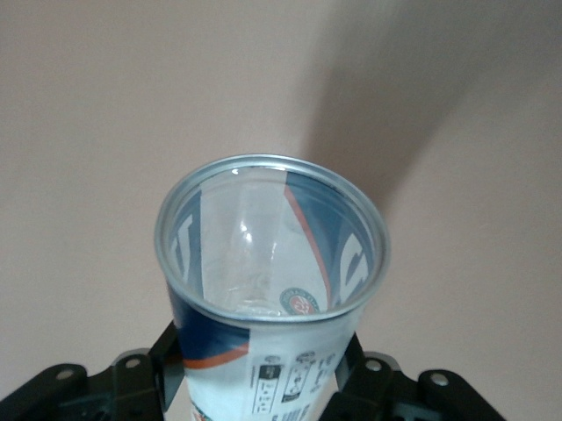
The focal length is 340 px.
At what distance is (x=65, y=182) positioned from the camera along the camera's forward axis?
32.9cm

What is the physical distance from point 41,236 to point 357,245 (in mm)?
373

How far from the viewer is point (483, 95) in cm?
22.3

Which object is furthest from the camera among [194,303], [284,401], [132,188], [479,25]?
[132,188]

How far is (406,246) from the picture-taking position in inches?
11.00

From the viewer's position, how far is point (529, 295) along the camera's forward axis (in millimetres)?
274

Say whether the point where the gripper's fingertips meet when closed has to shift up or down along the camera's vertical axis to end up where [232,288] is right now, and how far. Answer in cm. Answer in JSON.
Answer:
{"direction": "up", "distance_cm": 2.5}

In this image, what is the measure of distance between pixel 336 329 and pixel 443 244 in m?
0.207

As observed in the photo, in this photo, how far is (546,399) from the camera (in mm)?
312

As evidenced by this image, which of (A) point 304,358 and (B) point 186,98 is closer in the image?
(A) point 304,358

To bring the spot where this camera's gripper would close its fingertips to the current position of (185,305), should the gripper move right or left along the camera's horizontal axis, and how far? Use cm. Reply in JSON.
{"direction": "left", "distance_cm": 1.7}

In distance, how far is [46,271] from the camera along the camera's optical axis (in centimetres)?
38.9

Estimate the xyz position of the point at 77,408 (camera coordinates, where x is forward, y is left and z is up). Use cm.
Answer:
(10.1, 6.1, -5.8)

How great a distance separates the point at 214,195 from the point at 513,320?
0.285 metres

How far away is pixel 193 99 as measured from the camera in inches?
10.51

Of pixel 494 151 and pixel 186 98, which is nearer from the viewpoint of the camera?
pixel 494 151

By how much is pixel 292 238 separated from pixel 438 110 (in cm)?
15.2

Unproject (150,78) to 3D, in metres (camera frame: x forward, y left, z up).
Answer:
(0.267, 0.105, 0.108)

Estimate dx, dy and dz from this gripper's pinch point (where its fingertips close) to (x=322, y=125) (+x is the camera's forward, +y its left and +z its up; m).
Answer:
(0.090, -0.039, 0.129)

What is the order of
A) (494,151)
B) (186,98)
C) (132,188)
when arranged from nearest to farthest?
(494,151) → (186,98) → (132,188)

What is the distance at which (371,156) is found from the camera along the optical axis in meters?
0.256

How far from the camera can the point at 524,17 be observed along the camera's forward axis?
0.202 metres

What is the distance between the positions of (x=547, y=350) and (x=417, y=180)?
7.65 inches

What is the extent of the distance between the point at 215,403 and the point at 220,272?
0.058 m

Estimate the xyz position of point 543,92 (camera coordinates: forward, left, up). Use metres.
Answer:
(0.215, -0.166, 0.078)

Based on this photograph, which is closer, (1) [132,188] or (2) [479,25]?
(2) [479,25]

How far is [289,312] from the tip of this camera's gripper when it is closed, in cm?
2.2
